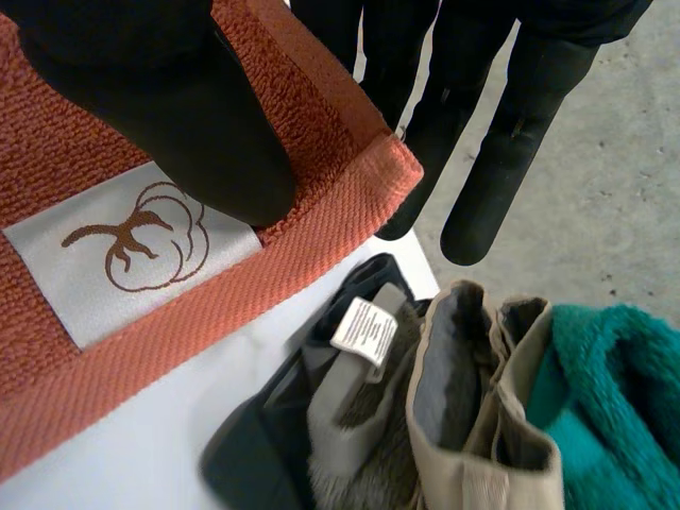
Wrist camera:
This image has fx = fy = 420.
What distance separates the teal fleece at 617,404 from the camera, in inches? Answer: 6.1 inches.
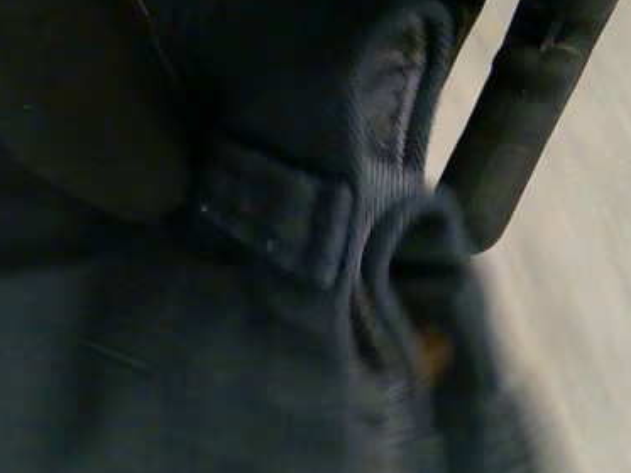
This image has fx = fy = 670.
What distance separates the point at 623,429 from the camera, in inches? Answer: 22.5 inches.
